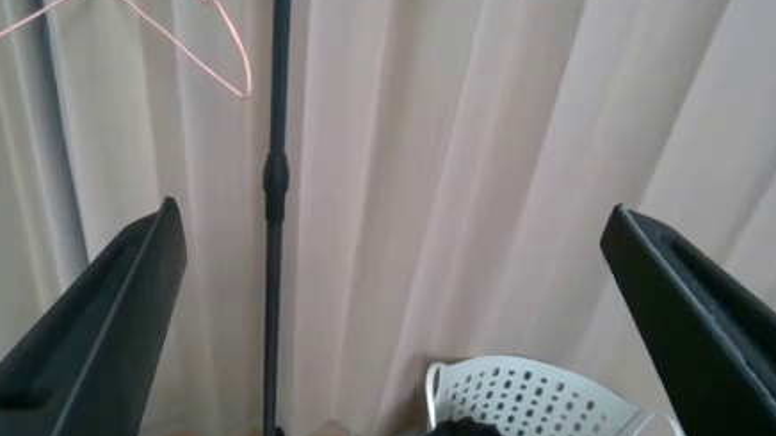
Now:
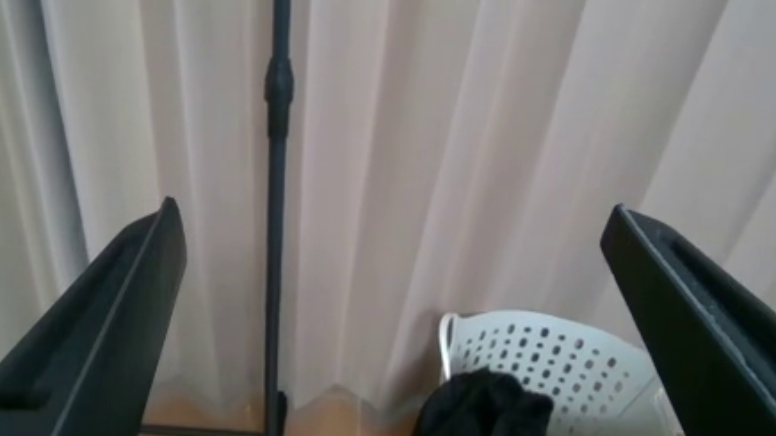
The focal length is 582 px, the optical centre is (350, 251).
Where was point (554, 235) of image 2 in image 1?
[535, 289]
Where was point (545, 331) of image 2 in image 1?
[528, 374]
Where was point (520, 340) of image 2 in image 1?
[505, 382]
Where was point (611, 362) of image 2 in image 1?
[589, 405]
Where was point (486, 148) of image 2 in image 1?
[470, 212]
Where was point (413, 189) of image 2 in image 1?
[402, 250]
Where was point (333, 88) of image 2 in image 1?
[327, 162]
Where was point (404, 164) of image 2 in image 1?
[394, 227]
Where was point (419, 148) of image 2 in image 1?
[407, 214]
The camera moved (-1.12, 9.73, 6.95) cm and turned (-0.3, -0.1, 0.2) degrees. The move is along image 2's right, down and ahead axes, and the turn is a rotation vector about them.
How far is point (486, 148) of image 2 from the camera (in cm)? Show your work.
Match in image 1: (470, 212)
Lens distortion: small
Without the rotation = (470, 212) rotated by (0.3, 0.1, -0.2) degrees = (471, 209)
Parallax in y = 209 - 148 = 61 px
Pixels from centre = 209 - 251 = -42 px
Depth = (focal length * move down - pixels from centre * move ahead) / parallax = (582 * 9.73 - (-42) * 6.95) / 61 = (5662.86 - (-291.9)) / 61 = 5954.76 / 61 = 97.6 cm
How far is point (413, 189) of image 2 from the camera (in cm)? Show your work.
Match in image 1: (402, 250)
Lens distortion: small
Without the rotation = (402, 250) rotated by (0.3, 0.1, -0.2) degrees = (403, 247)
Parallax in y = 247 - 189 = 58 px
Pixels from centre = 247 - 251 = -4 px
Depth = (focal length * move down - pixels from centre * move ahead) / parallax = (582 * 9.73 - (-4) * 6.95) / 58 = (5662.86 - (-27.8)) / 58 = 5690.66 / 58 = 98.1 cm
